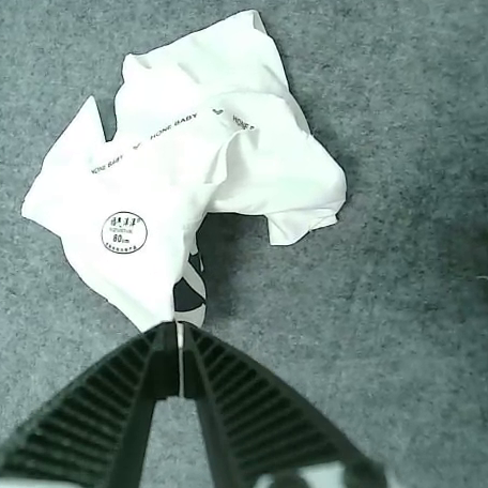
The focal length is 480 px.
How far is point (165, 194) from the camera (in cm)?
24.2
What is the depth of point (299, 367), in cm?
28.7
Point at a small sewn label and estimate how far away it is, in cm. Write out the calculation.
Position in the image: (124, 229)
Opposite edges: (124, 212), (124, 253)
Size in pixels = 253 - 212 = 41 px
Actual size ≈ 2.1 cm
Distance = focal length * actual size / size in pixels = 480 * 2.1 / 41 = 24.6 cm
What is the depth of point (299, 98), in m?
0.306
